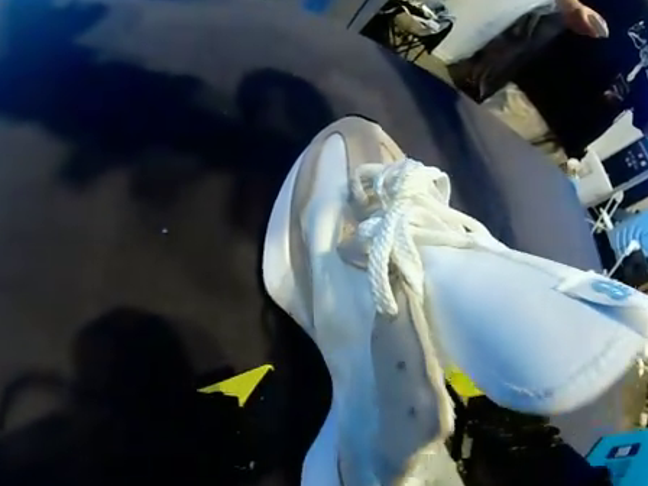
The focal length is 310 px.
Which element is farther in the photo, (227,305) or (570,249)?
(570,249)

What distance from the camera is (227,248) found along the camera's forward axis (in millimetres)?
176

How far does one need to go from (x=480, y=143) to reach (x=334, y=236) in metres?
0.383

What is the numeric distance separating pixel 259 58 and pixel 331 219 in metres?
0.223

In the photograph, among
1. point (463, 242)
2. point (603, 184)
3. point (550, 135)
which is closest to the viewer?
point (463, 242)

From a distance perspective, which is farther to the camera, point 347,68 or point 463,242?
point 347,68

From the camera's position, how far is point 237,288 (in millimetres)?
169

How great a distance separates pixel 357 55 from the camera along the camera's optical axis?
0.336 metres

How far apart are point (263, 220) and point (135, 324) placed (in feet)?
0.334

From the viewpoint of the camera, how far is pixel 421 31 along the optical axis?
1.557m

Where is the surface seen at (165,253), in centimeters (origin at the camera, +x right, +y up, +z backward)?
(-9.0, -0.5, -15.8)

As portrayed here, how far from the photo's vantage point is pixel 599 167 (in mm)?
2775

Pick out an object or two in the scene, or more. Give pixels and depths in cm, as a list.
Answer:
- shoe (388, 333): 8.6 cm

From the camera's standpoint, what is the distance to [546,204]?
0.448m

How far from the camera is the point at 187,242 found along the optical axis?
166 millimetres

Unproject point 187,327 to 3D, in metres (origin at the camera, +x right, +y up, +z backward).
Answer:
(-0.074, -0.044, -0.148)

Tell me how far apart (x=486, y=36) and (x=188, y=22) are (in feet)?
10.609

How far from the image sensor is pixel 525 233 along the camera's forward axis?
1.169 ft
